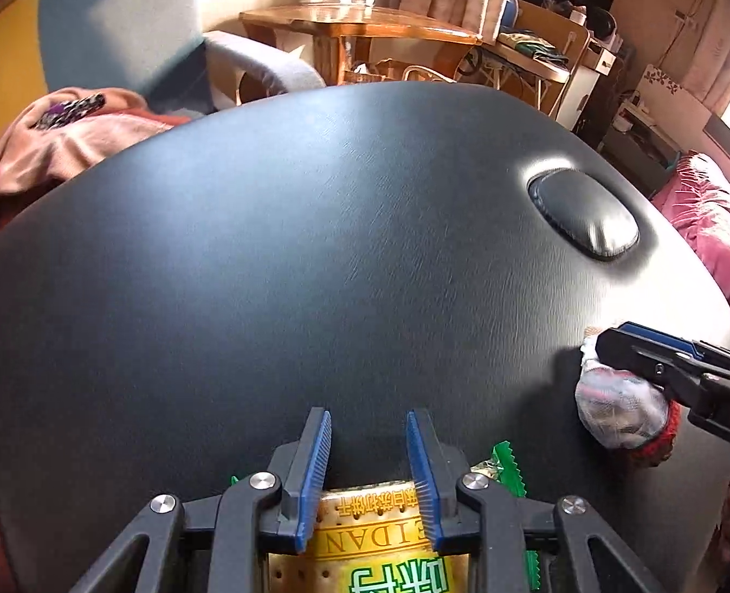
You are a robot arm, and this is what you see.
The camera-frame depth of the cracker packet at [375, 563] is 78 millimeters.
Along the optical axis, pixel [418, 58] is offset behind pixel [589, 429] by 814 millimeters.
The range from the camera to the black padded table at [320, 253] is 174 millimeters.
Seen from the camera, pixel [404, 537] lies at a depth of 86 millimeters.
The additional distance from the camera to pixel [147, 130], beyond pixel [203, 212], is 119 millimeters.
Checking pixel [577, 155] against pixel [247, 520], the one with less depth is pixel [247, 520].
